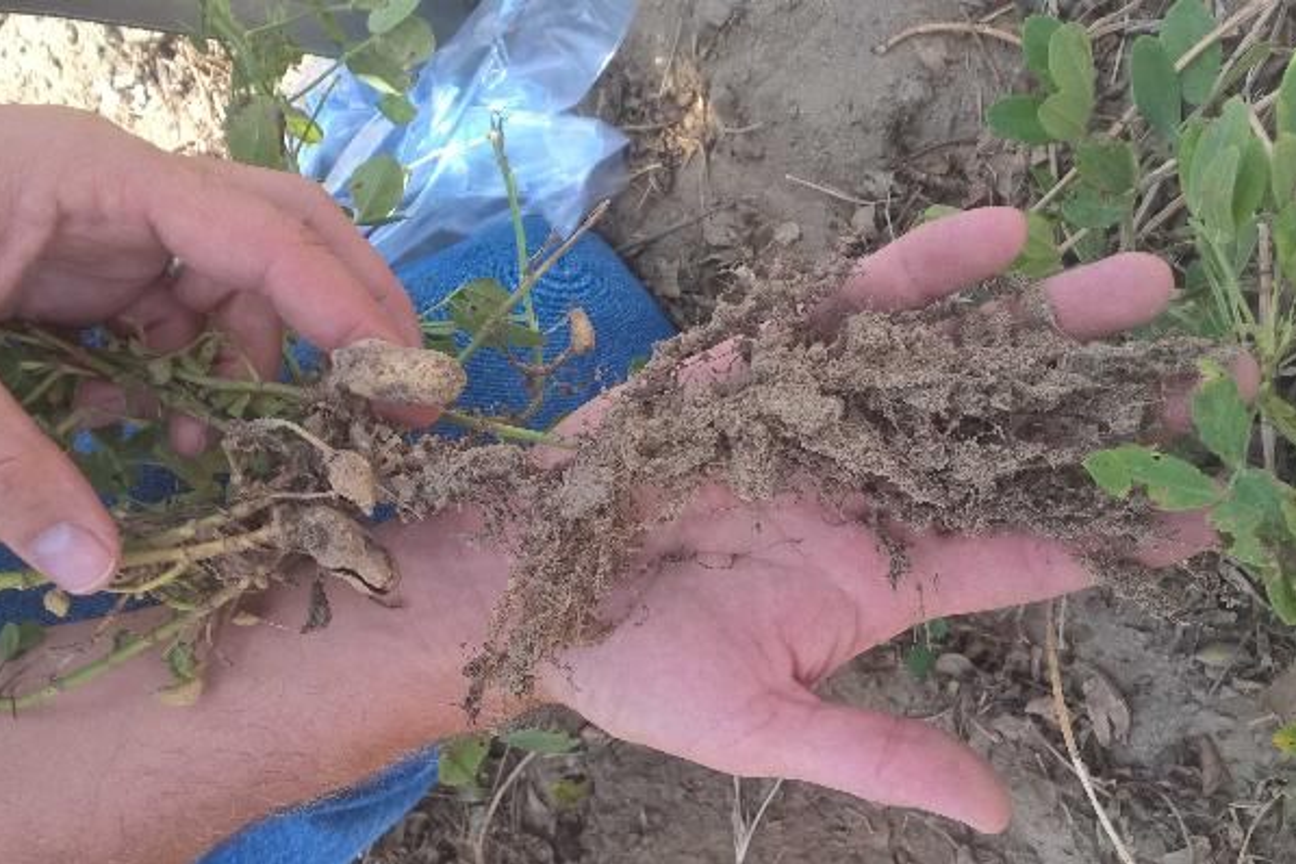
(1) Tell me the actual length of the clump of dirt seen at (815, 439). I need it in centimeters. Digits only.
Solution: 20.5
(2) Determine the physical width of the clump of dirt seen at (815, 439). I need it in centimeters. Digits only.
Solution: 7.9
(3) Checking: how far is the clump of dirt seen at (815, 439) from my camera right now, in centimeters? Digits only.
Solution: 37.5
